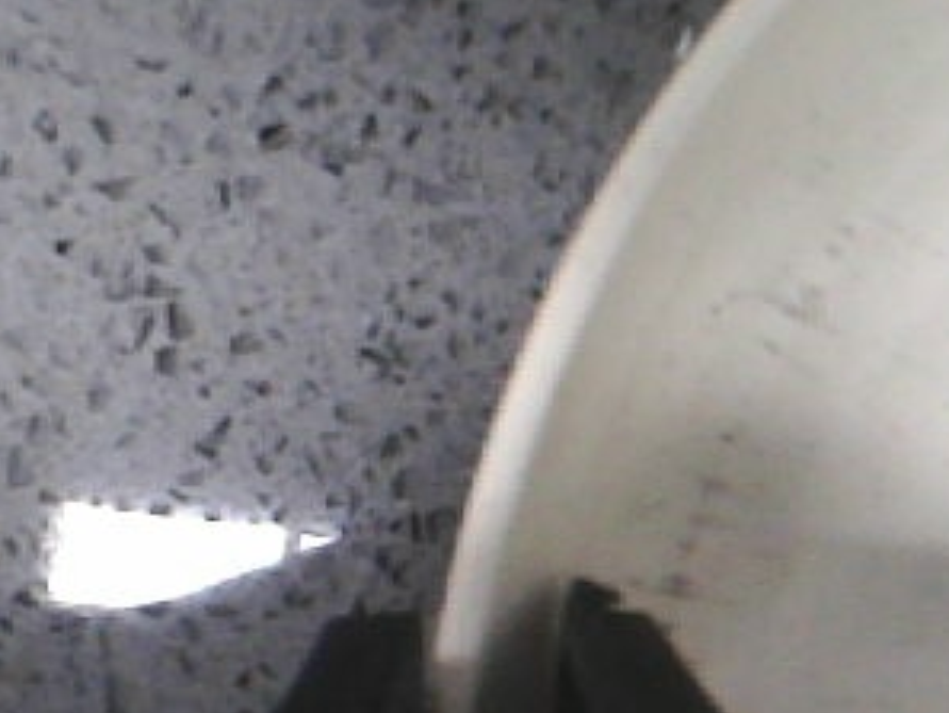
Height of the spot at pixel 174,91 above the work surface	0 mm
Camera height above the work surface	135 mm
